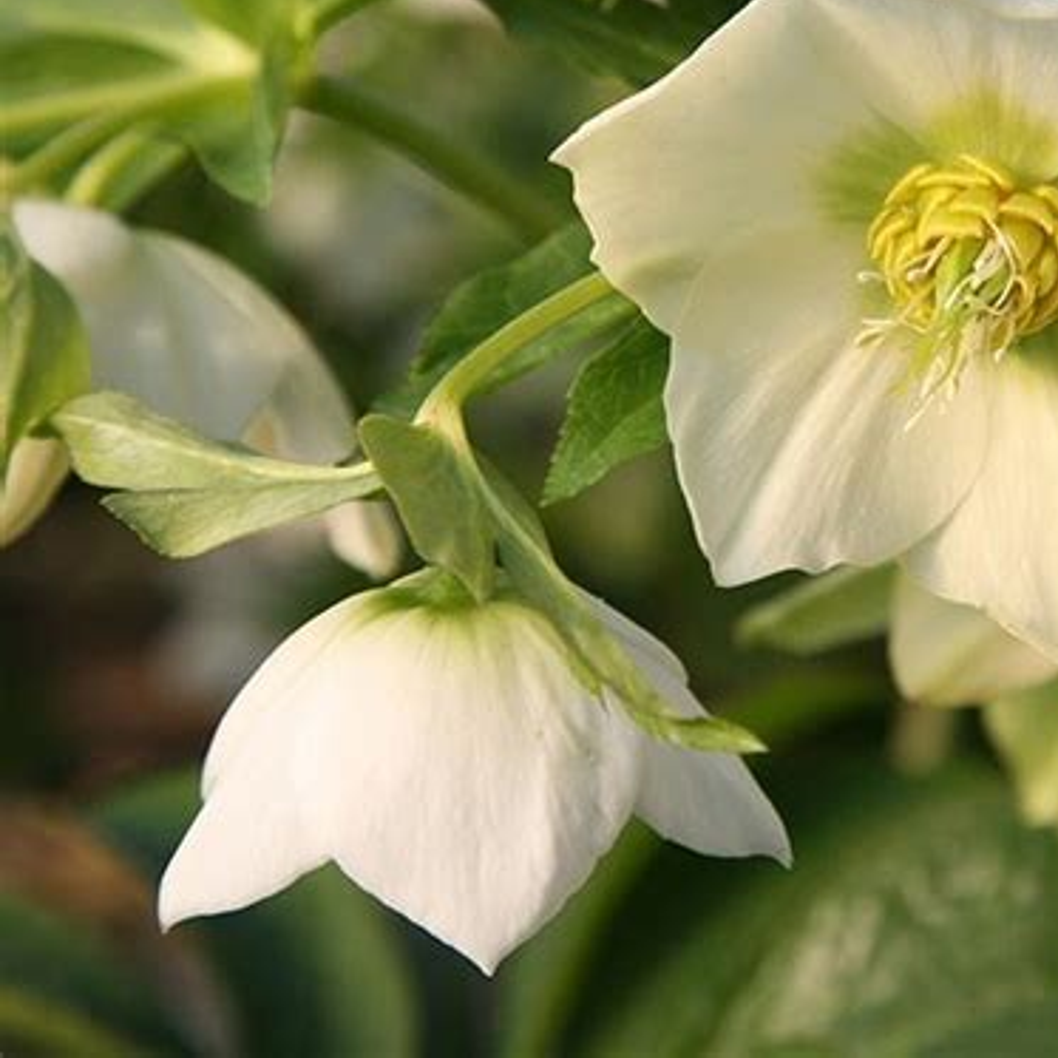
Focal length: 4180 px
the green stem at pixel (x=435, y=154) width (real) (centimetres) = 0.4
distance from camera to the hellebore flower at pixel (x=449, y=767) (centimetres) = 34.2
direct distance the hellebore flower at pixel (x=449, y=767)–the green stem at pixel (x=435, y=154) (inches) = 4.6
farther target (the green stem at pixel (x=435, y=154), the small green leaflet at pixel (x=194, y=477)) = green stem
